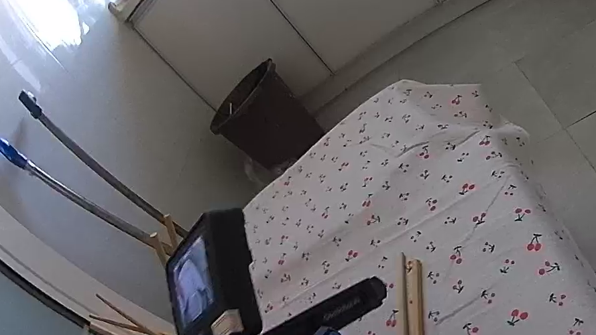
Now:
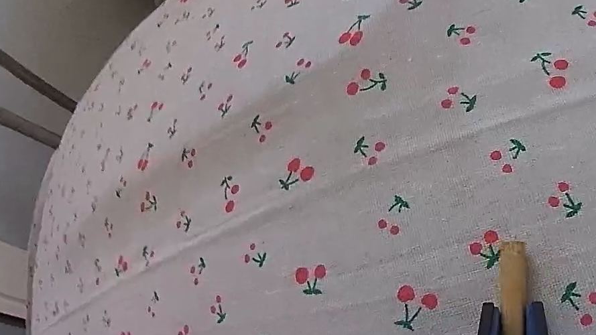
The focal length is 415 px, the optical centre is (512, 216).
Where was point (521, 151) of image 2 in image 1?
[419, 235]
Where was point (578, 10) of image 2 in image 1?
[443, 177]
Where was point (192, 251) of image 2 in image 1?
[309, 292]
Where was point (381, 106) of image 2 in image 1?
[378, 228]
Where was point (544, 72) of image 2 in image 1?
[429, 206]
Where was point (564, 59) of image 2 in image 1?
[436, 199]
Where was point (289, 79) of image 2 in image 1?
[346, 222]
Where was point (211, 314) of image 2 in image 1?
hidden
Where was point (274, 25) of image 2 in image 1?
[337, 200]
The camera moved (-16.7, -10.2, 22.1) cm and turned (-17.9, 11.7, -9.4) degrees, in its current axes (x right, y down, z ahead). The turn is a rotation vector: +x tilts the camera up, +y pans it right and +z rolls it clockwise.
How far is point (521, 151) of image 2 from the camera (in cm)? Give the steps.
In image 1: (419, 235)
Lens distortion: small
With the camera's turn undone = (419, 235) rotated by (17.9, -11.7, 9.4) degrees = (327, 74)
Parallax in x = 327 - 521 = -194 px
Pixels from centre = 327 - 512 = -185 px
Depth = (focal length · move right - pixels from centre · move ahead) / parallax = (415 · (-16.7) - (-185) · 22.1) / (-194) = (-6930.5 - (-4088.5)) / (-194) = -2842 / (-194) = 14.6 cm
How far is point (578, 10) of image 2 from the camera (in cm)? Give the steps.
In image 1: (443, 177)
Lens distortion: too large to triangulate
Depth by eye ≈ 15.7 cm
